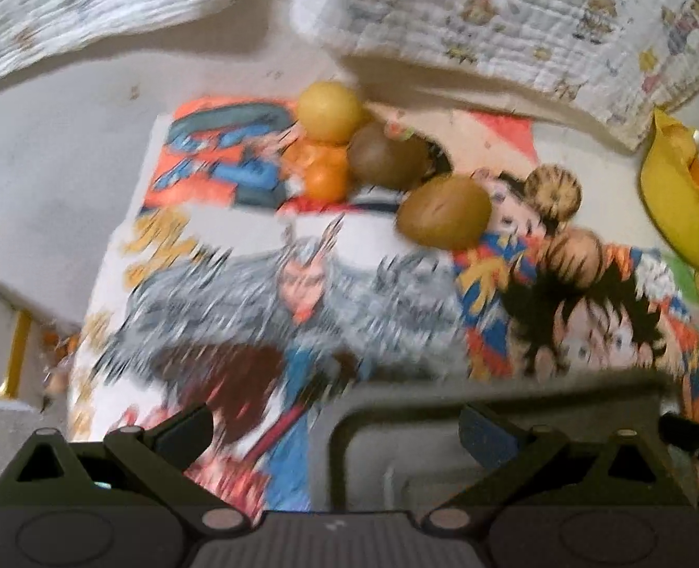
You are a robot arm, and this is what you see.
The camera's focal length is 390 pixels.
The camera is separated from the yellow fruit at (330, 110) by 0.300 m.
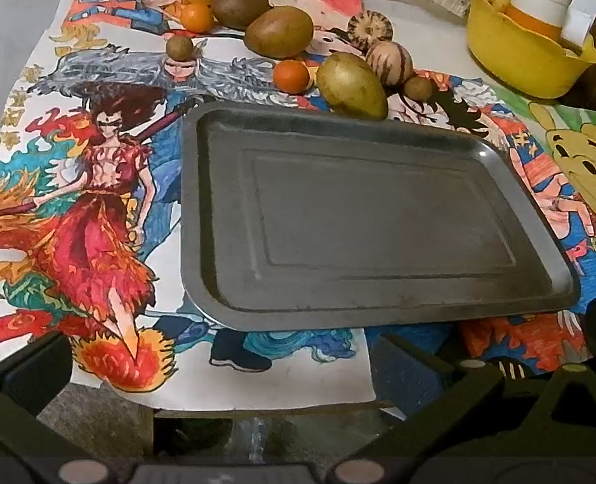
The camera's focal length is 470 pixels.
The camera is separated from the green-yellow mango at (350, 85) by 0.391 m.
